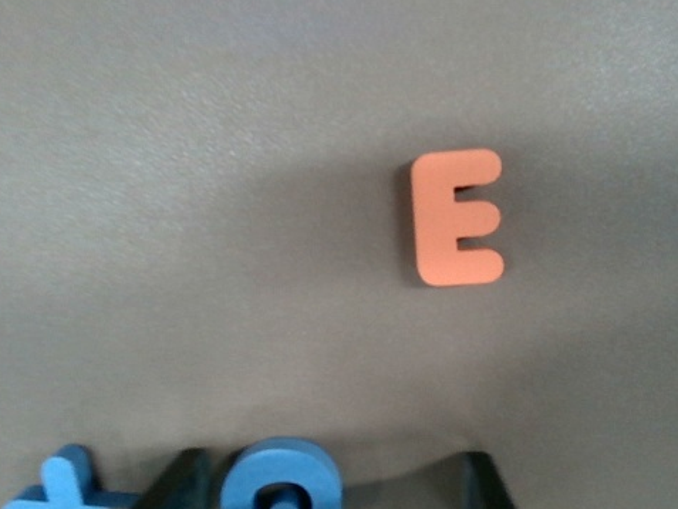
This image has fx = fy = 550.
Input: How far away does the orange letter @ (456,216) sit from the point where this was shot?
Output: Approximately 12.9 cm.
Input: From where this photo was taken, how far away is the blue letter @ (280,498)?
Output: Approximately 14.3 cm.
Input: Is the point at (402,245) more distant from the camera than 11 cm?
Output: Yes.
Input: how far is the orange letter @ (456,216) from the blue letter @ (280,498) in real life
Output: Approximately 8.6 cm.
